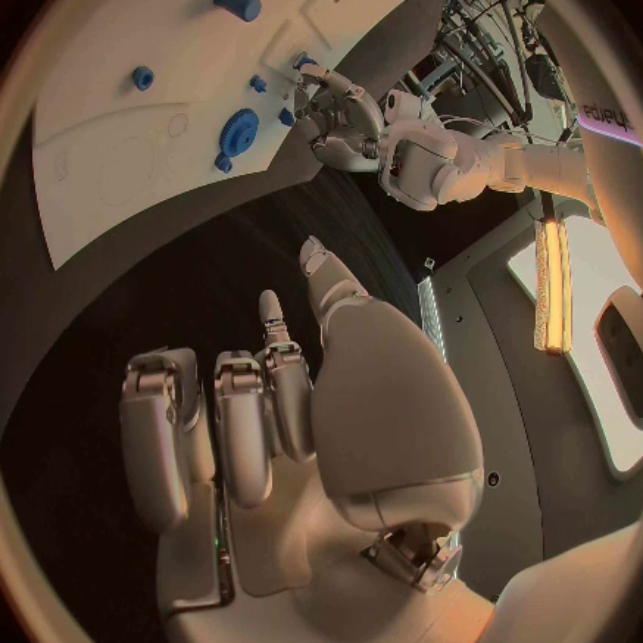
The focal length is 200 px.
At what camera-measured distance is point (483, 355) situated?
54.46 inches

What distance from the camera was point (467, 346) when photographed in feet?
5.102

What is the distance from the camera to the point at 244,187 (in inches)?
14.94

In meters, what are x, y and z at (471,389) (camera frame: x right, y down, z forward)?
(1.227, 0.432, 1.310)

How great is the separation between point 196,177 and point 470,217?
309.6cm

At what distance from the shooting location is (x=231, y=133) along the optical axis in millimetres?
195

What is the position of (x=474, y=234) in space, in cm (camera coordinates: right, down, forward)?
(215.0, -100.6, 222.1)

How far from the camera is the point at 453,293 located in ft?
6.712

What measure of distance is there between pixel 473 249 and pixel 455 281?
59.0 centimetres

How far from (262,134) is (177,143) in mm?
164

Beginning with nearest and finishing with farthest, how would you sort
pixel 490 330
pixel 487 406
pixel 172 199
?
pixel 172 199
pixel 487 406
pixel 490 330

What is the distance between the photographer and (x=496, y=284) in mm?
1646

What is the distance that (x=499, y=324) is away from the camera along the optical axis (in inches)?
55.06

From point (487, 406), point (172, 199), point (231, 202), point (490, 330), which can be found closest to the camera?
point (172, 199)

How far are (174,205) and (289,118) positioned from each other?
0.676 feet

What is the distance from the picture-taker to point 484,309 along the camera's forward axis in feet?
5.274

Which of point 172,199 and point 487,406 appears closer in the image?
point 172,199

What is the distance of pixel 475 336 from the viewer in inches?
60.47

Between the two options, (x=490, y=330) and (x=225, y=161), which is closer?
(x=225, y=161)

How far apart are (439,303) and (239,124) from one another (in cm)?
246.5

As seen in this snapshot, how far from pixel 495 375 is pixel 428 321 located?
0.977m

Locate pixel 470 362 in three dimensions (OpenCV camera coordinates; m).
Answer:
(1.311, 0.280, 1.447)
